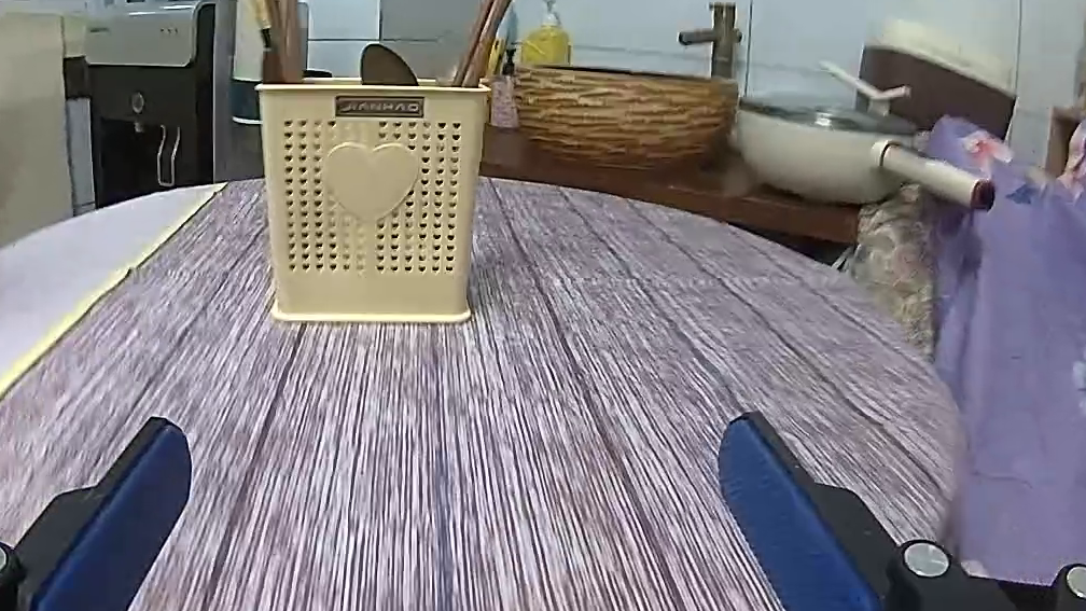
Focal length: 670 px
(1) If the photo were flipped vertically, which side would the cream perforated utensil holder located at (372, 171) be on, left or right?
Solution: left
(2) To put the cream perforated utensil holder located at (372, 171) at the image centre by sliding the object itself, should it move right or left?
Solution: right
